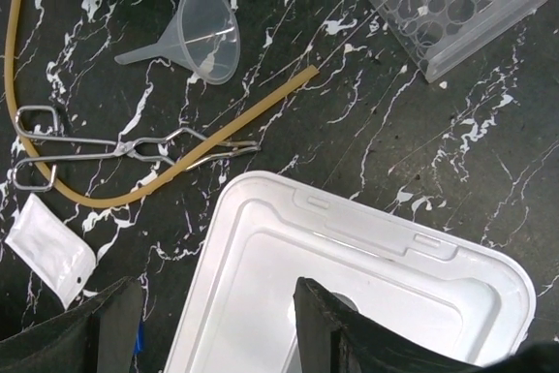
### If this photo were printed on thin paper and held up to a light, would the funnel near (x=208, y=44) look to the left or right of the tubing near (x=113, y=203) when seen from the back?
Left.

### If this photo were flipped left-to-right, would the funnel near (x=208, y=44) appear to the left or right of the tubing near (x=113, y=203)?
Left.

